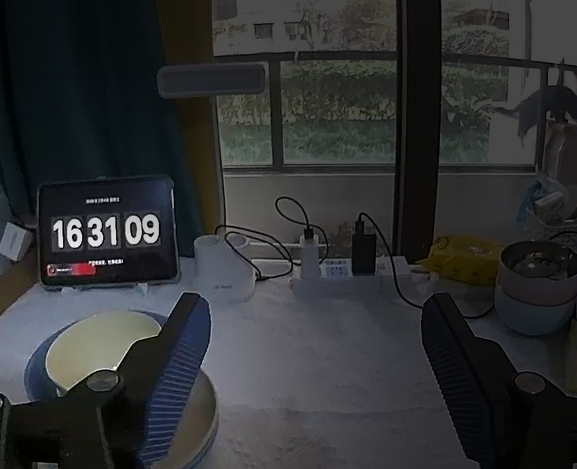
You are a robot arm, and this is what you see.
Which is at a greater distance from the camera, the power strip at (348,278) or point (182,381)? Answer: The power strip at (348,278), by depth.
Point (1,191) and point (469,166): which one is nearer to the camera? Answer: Should be point (1,191).
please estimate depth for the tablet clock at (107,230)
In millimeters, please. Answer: It's about 645 millimeters away.
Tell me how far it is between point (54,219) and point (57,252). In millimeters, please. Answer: Best guess: 55 millimeters.
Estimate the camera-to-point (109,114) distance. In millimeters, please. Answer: It's about 642 millimeters away.
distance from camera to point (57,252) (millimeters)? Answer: That's 622 millimeters.
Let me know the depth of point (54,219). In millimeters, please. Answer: It's about 626 millimeters away.
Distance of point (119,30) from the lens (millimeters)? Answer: 555 millimeters from the camera.
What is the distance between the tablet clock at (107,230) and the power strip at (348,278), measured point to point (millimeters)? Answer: Roughly 395 millimeters in a straight line.
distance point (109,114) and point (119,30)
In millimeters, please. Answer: Roughly 148 millimeters in a straight line.
